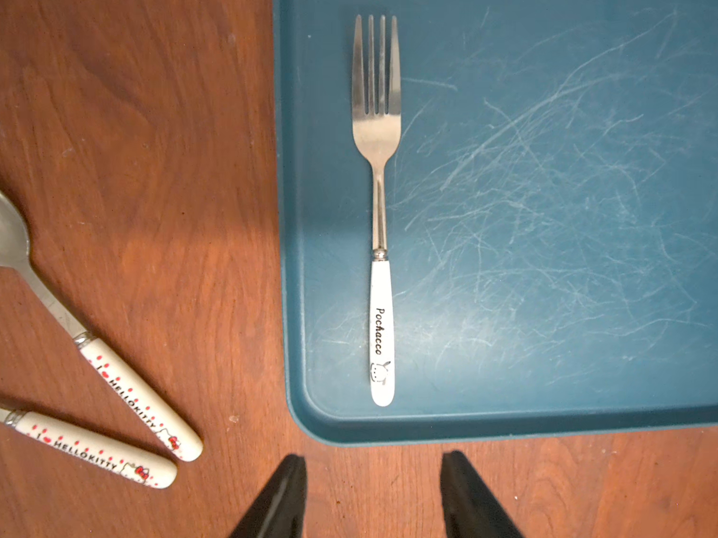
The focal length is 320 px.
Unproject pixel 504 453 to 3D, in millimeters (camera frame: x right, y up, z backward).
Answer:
(103, -122, -215)

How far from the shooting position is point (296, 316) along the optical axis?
175 mm

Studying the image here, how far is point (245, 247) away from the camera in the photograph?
0.558ft

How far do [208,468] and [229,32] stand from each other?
8.76 inches

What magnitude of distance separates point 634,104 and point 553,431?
0.188 meters

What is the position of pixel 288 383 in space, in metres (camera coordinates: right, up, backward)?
(-0.038, -0.059, -0.175)

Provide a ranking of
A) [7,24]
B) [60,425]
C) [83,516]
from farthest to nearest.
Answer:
[83,516], [60,425], [7,24]

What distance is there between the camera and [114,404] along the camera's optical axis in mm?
185

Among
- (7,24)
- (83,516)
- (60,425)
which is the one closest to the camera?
(7,24)

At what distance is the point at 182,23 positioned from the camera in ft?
0.477

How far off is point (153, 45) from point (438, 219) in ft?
0.489

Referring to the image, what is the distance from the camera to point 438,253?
0.173m

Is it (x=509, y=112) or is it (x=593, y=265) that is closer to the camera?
(x=509, y=112)

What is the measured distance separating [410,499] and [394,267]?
0.525 feet

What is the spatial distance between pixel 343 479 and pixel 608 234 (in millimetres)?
218

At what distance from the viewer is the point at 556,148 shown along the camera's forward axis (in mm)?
163

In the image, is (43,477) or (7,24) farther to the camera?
(43,477)

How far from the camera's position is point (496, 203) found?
0.168m

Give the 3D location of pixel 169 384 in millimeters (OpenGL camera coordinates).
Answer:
(-106, -61, -185)

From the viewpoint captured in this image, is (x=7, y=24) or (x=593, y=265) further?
(x=593, y=265)

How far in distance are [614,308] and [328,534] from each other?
9.35 inches

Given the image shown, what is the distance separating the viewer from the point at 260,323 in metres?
0.180

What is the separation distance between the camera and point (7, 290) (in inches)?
6.56
